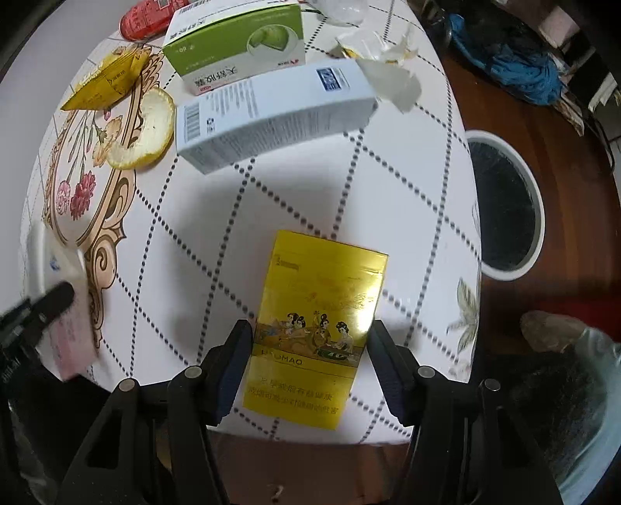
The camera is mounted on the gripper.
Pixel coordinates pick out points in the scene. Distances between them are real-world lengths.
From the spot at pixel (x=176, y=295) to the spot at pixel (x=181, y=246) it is 3cm.
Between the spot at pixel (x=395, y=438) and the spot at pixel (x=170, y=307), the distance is 17cm.
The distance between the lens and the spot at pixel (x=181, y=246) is 13cm.
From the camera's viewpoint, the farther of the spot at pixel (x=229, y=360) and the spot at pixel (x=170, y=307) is the spot at pixel (x=170, y=307).
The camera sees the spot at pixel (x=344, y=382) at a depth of 11cm.
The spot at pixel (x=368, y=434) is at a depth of 12cm.
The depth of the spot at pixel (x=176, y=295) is 13cm.
